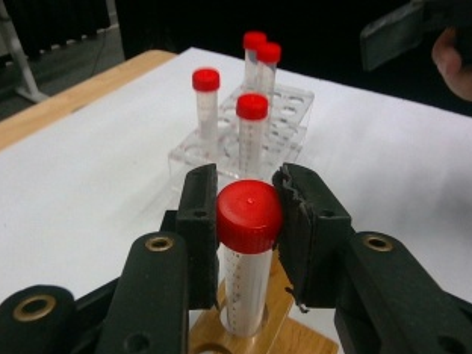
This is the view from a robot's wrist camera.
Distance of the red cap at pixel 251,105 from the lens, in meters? 0.212 metres
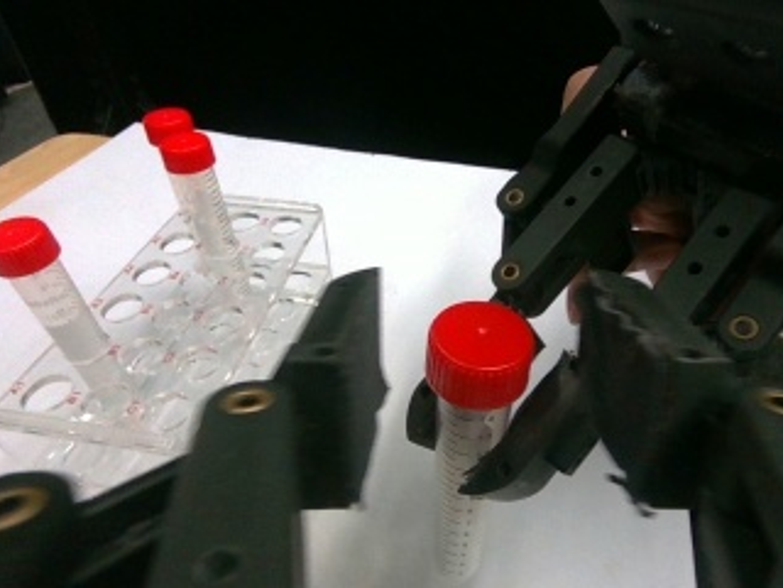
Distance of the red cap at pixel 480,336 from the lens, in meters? 0.103 metres
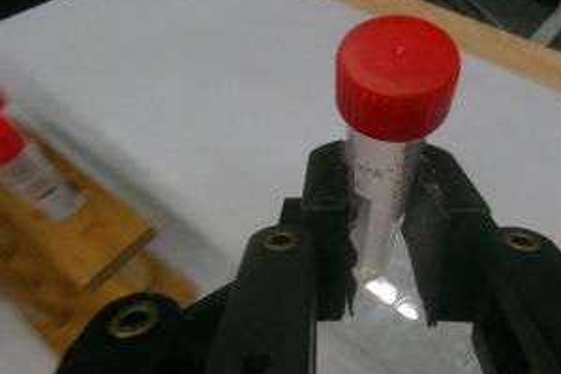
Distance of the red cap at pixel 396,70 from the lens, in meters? 0.053 metres
